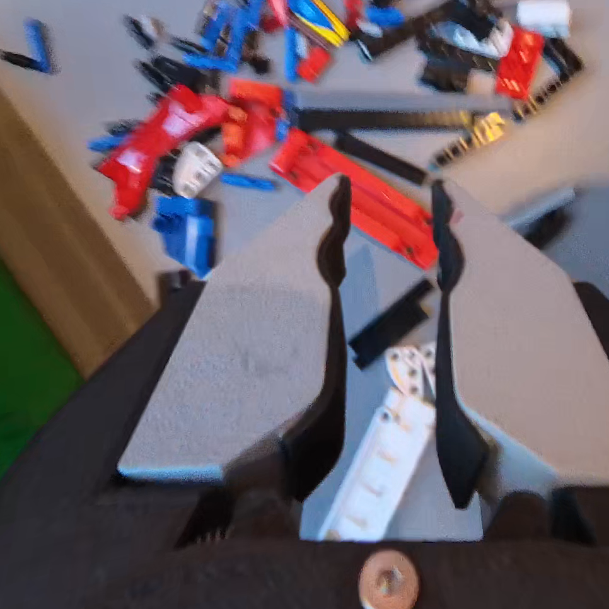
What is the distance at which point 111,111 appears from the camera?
9.77 inches

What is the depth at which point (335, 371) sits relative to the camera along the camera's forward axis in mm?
80

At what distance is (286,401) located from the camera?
77mm

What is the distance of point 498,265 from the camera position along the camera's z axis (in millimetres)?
93

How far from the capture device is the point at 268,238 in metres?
0.108

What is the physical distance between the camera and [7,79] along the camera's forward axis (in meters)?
0.253

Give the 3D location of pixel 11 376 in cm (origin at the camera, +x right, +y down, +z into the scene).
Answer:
(-10.7, 2.3, 22.2)

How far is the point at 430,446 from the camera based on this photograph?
24.5 cm

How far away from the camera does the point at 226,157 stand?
240mm

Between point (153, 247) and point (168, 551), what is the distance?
204mm

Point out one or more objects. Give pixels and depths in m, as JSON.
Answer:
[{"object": "white beam", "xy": [381, 463], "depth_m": 0.241}]

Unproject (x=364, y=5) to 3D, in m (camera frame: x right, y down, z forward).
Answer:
(0.029, -0.144, 0.223)
